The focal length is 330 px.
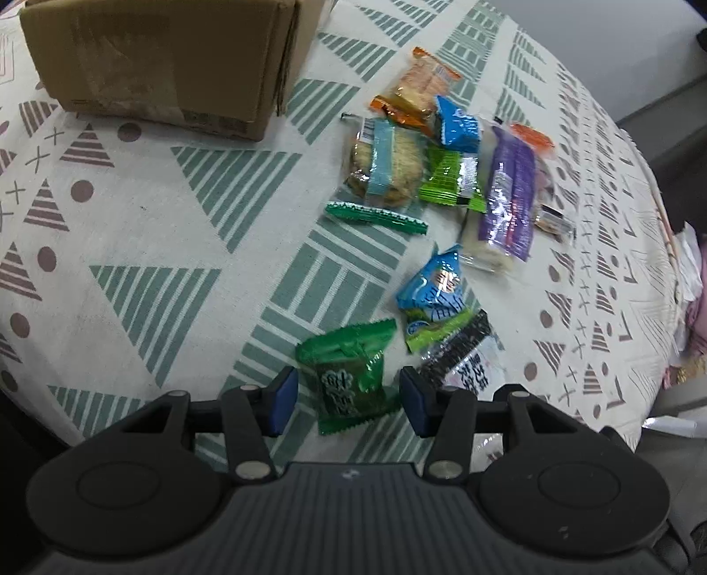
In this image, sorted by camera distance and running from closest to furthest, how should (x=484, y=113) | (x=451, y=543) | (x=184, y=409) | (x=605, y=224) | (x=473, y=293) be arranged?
(x=451, y=543), (x=184, y=409), (x=473, y=293), (x=484, y=113), (x=605, y=224)

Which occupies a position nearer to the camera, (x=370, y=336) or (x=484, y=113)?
(x=370, y=336)

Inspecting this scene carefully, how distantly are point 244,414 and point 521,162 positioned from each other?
0.235 metres

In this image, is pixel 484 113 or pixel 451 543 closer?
pixel 451 543

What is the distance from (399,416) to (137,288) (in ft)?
0.525

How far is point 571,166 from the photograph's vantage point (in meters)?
0.303

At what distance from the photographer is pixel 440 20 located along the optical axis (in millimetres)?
288

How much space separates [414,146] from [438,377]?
14.0 centimetres

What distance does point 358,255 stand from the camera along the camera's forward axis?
0.607 ft

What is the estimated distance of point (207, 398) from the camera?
0.149m

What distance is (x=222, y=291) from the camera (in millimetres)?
158

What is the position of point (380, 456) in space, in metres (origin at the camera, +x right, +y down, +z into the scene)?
(0.018, 0.093, 0.173)

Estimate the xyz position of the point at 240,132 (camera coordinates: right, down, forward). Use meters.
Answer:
(-0.060, -0.088, 0.158)

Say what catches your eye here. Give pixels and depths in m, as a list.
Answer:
- dark green packet (349,371): 0.146 m
- small blue packet (457,124): 0.197 m
- cardboard box (168,62): 0.100 m
- patterned tablecloth (185,247): 0.154 m
- orange packet (420,84): 0.204 m
- long purple packet (508,194): 0.195 m

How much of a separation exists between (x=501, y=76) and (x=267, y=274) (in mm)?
352

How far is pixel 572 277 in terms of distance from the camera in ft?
0.845

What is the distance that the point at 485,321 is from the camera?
0.189 metres

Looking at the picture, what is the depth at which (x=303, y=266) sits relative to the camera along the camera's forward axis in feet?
0.570
